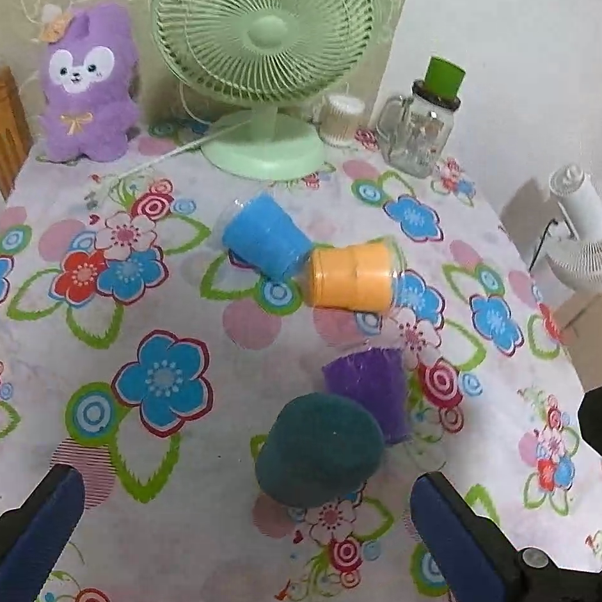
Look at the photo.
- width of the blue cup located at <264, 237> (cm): 8
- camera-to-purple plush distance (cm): 37
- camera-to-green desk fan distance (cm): 26
